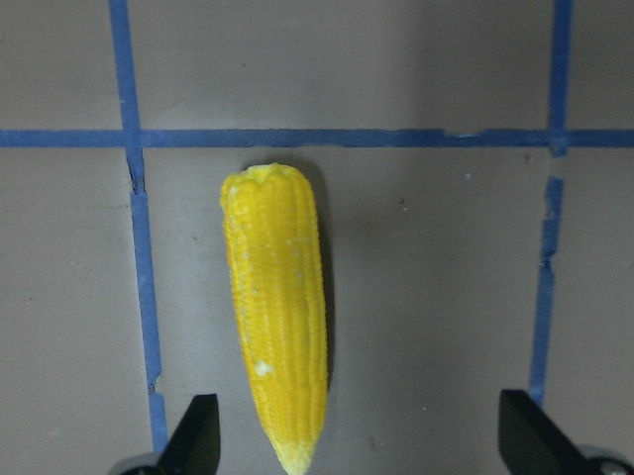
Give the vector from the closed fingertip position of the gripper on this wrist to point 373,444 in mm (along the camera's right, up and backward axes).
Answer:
(23, -78, -143)

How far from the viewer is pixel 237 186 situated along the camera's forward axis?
23.1 centimetres

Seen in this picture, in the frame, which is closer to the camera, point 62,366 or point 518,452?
point 518,452

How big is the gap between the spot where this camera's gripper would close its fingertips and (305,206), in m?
0.107

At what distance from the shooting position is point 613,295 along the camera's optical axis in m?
0.279

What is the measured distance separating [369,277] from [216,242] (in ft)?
0.310

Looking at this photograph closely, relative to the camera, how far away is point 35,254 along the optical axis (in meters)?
0.275

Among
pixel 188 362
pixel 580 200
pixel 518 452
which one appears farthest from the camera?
pixel 188 362

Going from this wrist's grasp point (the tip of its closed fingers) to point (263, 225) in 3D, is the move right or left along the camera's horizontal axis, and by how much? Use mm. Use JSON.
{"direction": "left", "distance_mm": 40}

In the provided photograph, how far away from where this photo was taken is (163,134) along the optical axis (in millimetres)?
259

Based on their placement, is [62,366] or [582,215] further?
[62,366]

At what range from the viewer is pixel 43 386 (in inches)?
11.60

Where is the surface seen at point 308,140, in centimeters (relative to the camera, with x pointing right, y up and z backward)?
(-0.6, 5.6, -25.9)

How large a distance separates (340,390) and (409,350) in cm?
5.1

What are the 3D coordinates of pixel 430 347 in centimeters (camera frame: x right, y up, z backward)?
(6.9, -6.8, -28.7)

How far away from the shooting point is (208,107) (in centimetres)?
25.6

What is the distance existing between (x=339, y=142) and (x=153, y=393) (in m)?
0.197

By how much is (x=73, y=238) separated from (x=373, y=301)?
0.184 m

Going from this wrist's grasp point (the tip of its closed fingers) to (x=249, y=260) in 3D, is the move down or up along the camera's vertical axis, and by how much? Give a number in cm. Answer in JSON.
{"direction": "up", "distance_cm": 4.7}

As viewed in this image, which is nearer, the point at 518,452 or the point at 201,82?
the point at 518,452

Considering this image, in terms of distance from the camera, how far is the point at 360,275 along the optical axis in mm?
277

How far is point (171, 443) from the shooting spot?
116mm

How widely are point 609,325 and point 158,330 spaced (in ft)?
0.919

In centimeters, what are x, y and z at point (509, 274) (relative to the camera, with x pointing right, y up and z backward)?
(11.4, -2.1, -27.6)

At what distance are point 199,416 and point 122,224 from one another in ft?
0.569

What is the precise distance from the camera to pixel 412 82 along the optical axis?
0.829 feet

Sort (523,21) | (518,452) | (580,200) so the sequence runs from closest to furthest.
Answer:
(518,452)
(523,21)
(580,200)
